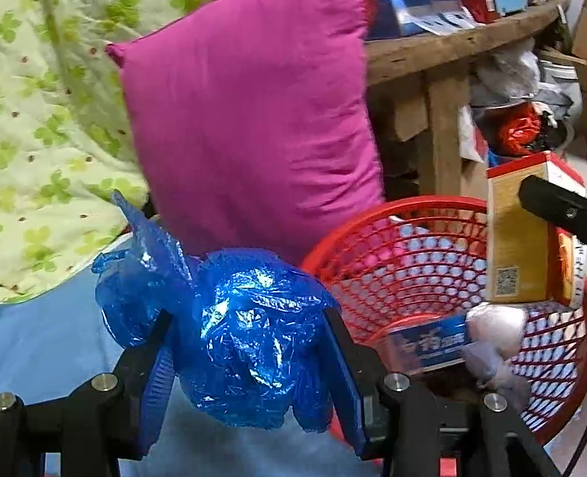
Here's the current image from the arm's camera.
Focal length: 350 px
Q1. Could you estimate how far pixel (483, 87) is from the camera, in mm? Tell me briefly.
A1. In camera coordinates, pixel (483, 87) has a depth of 971 mm.

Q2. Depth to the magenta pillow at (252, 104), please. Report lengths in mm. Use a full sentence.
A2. Measured from the camera, the magenta pillow at (252, 104) is 323 mm away.

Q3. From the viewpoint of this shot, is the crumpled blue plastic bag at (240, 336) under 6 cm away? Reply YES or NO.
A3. NO

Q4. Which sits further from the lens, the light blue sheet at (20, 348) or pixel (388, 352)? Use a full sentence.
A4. Ranking pixel (388, 352) and the light blue sheet at (20, 348) by depth, the farther comes out as the light blue sheet at (20, 348).

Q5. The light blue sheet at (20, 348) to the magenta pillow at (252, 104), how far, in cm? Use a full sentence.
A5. The actual distance between the light blue sheet at (20, 348) and the magenta pillow at (252, 104) is close to 61.8 cm.

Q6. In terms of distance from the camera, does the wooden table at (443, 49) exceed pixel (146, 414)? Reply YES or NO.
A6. YES

